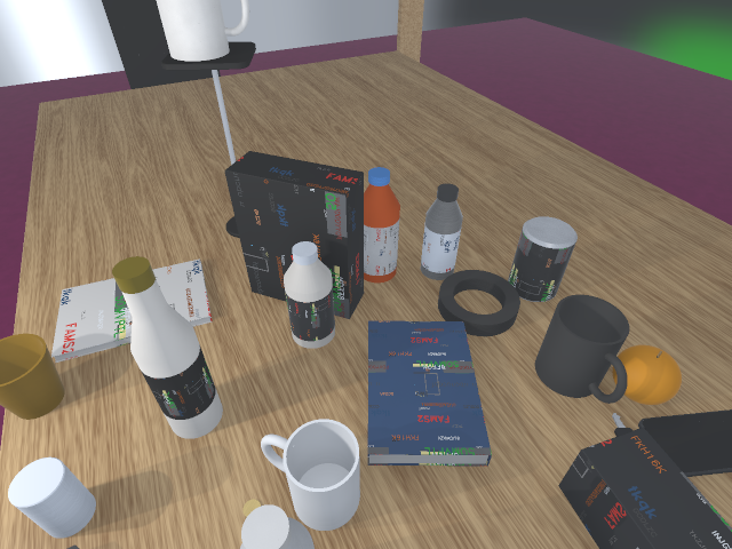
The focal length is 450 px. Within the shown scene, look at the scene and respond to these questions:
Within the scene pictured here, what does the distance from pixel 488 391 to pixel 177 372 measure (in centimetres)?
36.2

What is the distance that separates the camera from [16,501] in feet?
1.291

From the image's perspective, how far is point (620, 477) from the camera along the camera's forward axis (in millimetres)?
406

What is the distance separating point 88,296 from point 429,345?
1.659 feet

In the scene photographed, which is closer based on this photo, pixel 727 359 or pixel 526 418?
pixel 526 418

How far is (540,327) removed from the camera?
64.6cm

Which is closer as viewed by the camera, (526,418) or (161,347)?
(161,347)

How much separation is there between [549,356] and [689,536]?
21.7 centimetres

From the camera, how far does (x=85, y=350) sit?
0.605 metres

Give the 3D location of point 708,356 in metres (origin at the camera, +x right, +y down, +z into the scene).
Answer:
(0.459, 0.110, 0.608)

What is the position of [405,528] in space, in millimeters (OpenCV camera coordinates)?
(39, 250, 446)

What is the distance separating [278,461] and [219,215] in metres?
0.530

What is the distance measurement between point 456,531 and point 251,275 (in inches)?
16.85

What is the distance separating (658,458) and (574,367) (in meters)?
0.126

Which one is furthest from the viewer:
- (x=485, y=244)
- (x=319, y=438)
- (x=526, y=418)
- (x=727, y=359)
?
(x=485, y=244)

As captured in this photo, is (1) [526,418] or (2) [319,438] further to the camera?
(1) [526,418]

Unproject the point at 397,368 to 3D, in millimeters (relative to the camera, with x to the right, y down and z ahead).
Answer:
(39, 117, 561)

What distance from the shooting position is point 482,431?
1.633 ft

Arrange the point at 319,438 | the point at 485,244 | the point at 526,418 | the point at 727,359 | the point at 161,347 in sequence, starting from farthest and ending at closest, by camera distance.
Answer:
1. the point at 485,244
2. the point at 727,359
3. the point at 526,418
4. the point at 319,438
5. the point at 161,347

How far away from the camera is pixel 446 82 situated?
4.644 ft

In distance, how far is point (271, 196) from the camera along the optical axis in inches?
22.09

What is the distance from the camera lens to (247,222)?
60.6 cm

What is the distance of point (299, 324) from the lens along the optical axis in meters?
0.589
